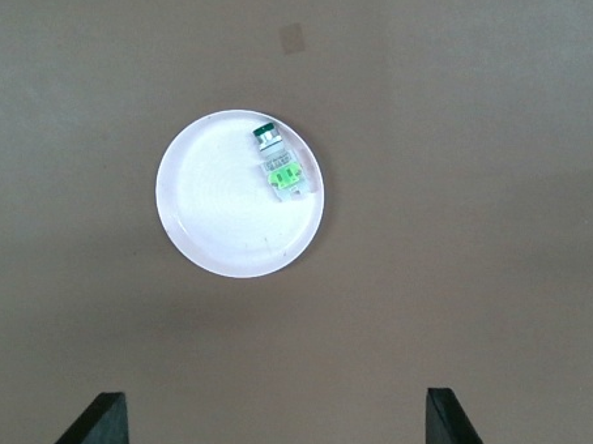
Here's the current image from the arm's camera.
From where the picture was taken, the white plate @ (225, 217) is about 22 inches away.
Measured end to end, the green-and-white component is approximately 3 inches.
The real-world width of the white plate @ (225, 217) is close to 7 inches.
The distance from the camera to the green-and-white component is 21 inches.
